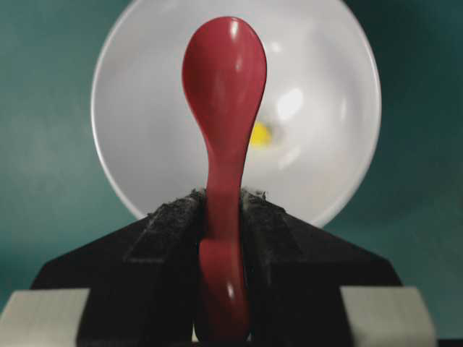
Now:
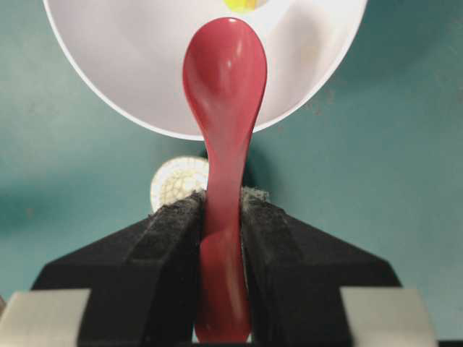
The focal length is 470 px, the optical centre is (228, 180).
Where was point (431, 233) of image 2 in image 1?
out of view
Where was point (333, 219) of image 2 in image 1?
out of view
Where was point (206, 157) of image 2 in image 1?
hidden
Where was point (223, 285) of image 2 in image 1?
moved
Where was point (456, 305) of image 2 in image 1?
out of view
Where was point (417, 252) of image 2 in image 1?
out of view
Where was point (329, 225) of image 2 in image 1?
out of view
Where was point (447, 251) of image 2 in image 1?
out of view
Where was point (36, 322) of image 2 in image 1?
on the gripper
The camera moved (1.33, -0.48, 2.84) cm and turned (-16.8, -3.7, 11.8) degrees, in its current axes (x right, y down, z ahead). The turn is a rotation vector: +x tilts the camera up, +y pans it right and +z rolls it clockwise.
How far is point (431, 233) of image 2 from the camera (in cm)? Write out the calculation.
Same point in image 1: out of view, so can't triangulate
Depth by eye ≈ 28.9 cm
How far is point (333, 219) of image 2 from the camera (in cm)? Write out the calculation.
Same point in image 1: out of view, so can't triangulate
Depth by eye ≈ 30.4 cm
